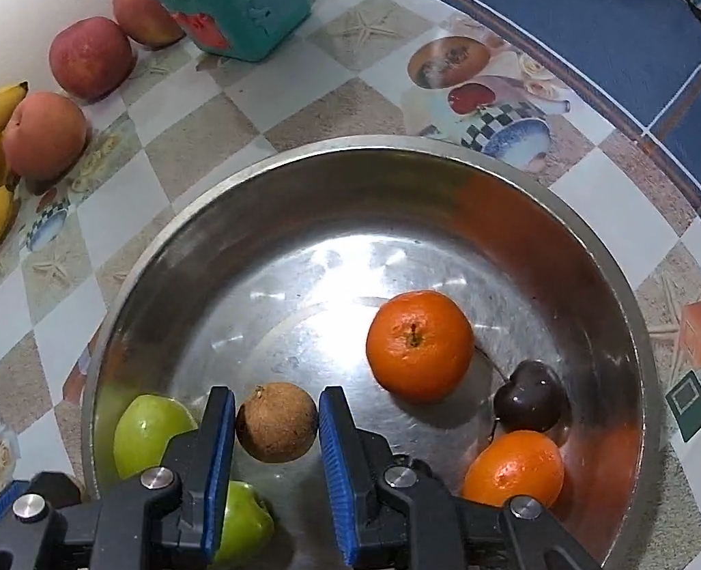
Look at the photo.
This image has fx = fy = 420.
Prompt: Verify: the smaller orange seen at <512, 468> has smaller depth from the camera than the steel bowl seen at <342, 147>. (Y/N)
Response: Y.

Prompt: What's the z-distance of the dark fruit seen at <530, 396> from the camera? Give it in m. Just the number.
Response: 0.135

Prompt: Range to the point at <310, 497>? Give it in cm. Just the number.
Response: 15.7

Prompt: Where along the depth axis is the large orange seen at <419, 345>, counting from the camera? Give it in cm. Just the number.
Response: 13.6

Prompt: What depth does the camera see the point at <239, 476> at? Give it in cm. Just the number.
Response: 16.5

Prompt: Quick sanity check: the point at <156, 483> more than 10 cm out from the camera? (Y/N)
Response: N.

